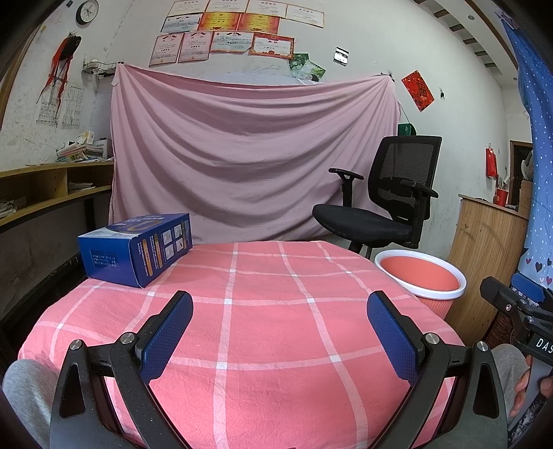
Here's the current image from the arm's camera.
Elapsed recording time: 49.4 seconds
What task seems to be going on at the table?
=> Handling a box with grippers
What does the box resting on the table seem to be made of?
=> Cardboard
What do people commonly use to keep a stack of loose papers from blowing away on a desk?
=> A paperweight
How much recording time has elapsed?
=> The elapsed recording time is 49.4 seconds.
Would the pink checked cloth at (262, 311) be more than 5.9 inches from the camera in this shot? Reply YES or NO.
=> YES
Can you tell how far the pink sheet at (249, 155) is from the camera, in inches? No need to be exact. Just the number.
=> 43
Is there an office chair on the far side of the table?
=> Yes, there is
